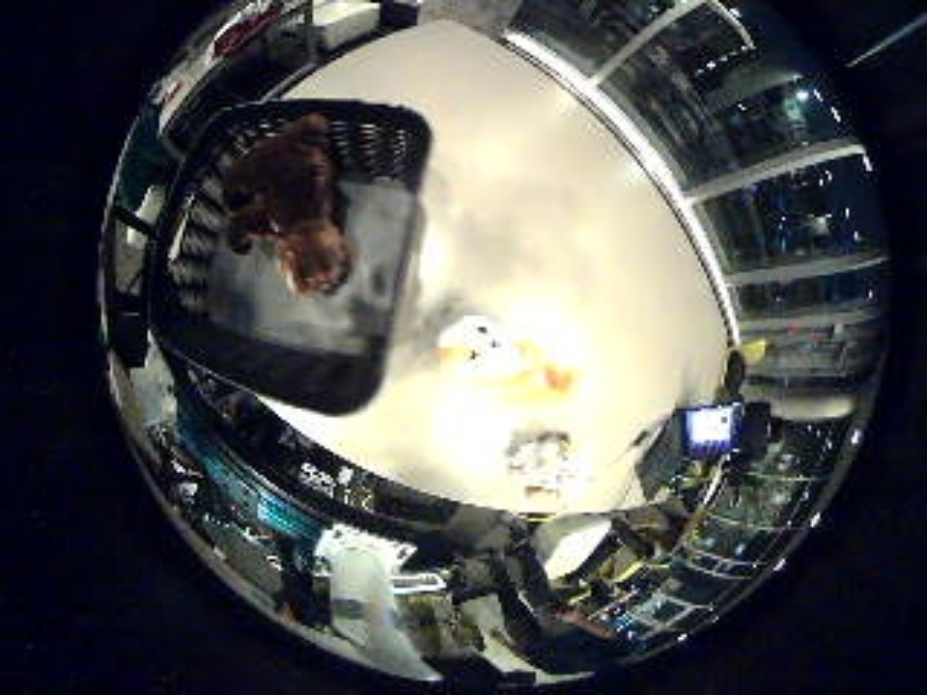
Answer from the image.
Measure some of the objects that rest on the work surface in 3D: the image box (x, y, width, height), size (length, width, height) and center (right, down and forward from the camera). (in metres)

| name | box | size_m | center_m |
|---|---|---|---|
| white and orange plush toy | [437, 316, 139, 89] | [0.189, 0.079, 0.084] | [0.058, 0.021, 0.303] |

